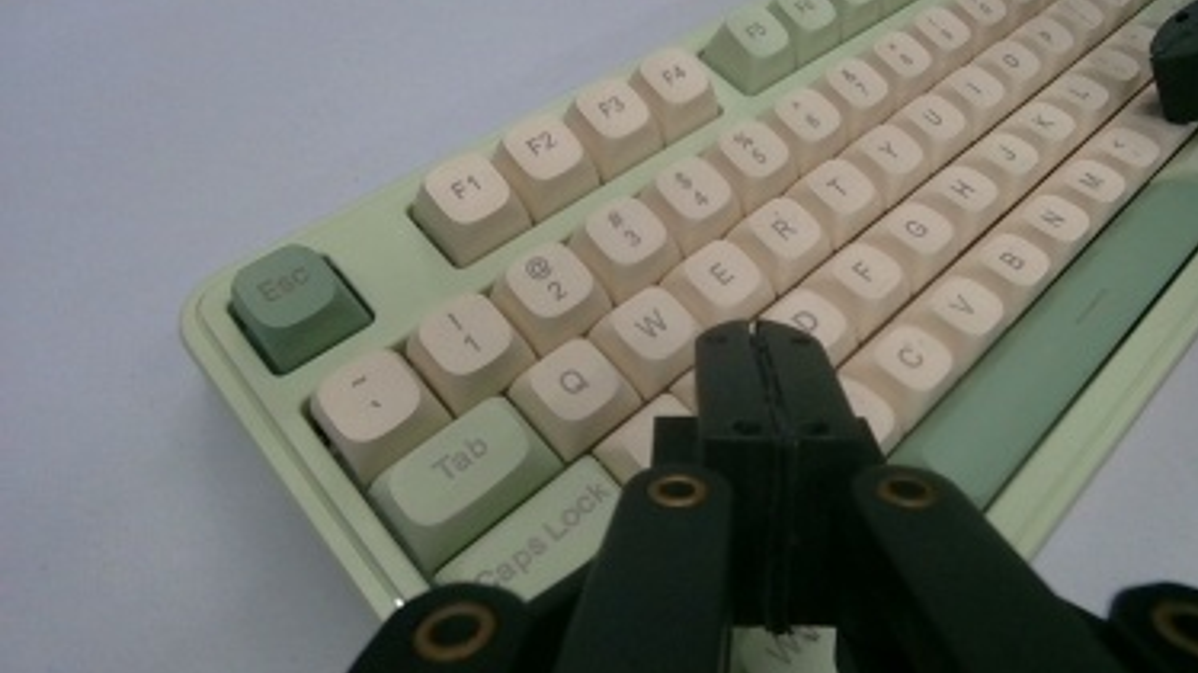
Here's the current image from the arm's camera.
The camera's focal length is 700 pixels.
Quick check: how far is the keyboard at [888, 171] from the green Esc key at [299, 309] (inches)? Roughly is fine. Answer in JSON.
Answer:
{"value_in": 5}
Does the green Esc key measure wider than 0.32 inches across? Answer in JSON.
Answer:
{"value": true}
